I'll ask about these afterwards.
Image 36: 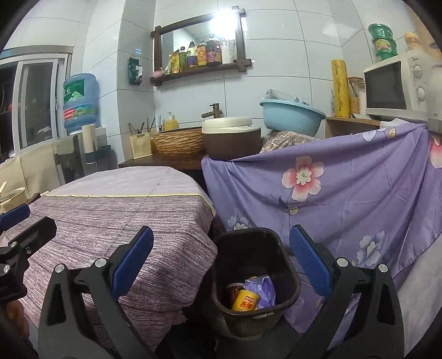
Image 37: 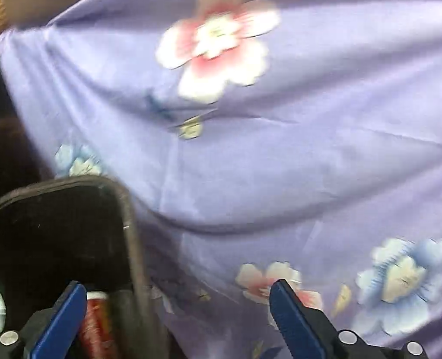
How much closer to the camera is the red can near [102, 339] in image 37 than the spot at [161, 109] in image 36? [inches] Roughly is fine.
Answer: 33 inches
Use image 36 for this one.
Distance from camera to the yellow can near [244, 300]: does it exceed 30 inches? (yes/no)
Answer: no
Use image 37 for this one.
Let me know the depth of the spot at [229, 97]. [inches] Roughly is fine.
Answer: roughly 11 inches
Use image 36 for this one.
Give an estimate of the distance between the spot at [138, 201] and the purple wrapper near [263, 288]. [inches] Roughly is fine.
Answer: roughly 19 inches
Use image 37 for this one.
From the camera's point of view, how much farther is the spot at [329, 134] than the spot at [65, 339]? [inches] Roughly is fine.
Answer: roughly 7 inches
